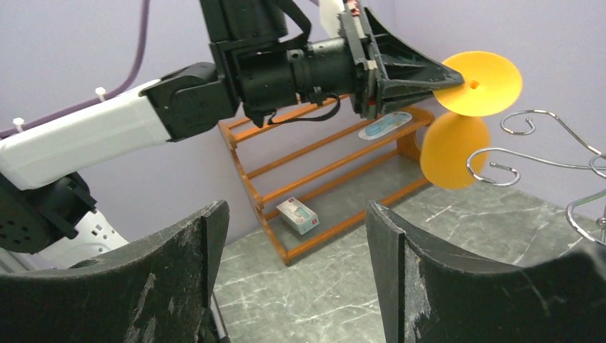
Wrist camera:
**Which is the more faraway one, the spot at (x=529, y=61) or the spot at (x=345, y=34)?
A) the spot at (x=529, y=61)
B) the spot at (x=345, y=34)**
A

**What's the distance between the spot at (x=107, y=28) and the spot at (x=254, y=26)?
A) 0.459 m
B) 0.125 m
C) 0.239 m
D) 0.065 m**
A

**What's the additional depth of the spot at (x=107, y=28) compared with the spot at (x=425, y=68)?
A) 0.033 m
B) 0.067 m
C) 0.134 m
D) 0.269 m**
D

**Checking: how far is the spot at (x=254, y=26) from my camera right now?
A) 0.079 m
B) 0.145 m
C) 0.484 m
D) 0.265 m**
D

